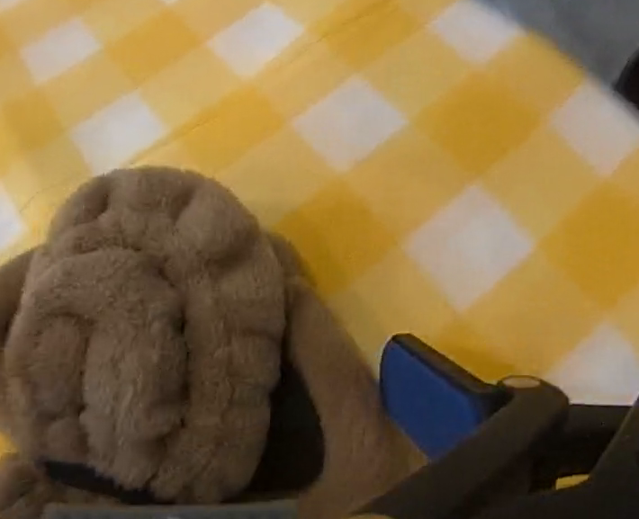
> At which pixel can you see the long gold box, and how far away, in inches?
There isn't a long gold box in this view.
> Does the photo show a plush dog? Reply YES or NO.
YES
> i need the depth for the spot at <198, 115>
I need it in inches.
About 8.5 inches
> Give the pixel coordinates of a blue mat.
I can't answer that: there isn't a blue mat in the photo.
